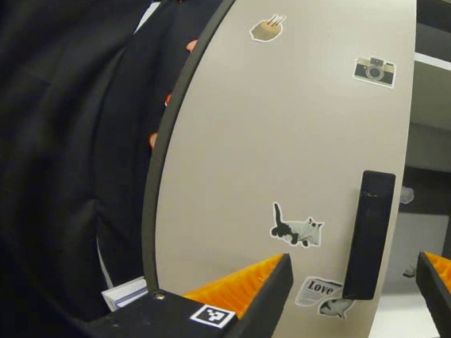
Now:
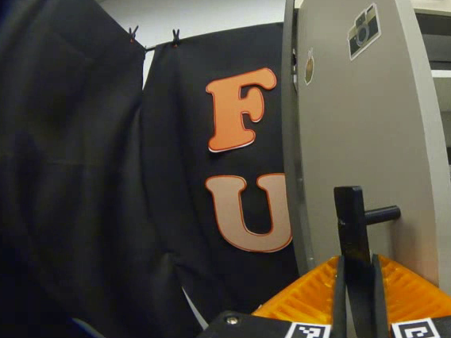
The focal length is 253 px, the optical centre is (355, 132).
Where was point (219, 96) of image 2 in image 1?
hidden
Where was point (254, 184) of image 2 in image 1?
hidden
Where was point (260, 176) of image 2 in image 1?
hidden
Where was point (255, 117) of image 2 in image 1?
hidden
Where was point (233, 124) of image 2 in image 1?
hidden
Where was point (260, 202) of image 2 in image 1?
hidden
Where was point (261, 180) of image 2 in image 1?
hidden
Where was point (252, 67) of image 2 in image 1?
hidden
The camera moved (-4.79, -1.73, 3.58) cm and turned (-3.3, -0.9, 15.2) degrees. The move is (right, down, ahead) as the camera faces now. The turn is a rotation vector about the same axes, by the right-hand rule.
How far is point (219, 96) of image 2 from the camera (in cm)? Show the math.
In image 1: hidden, so can't triangulate
Depth ≈ 58.6 cm
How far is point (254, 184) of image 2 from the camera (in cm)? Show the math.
In image 1: hidden, so can't triangulate
Depth ≈ 57.0 cm
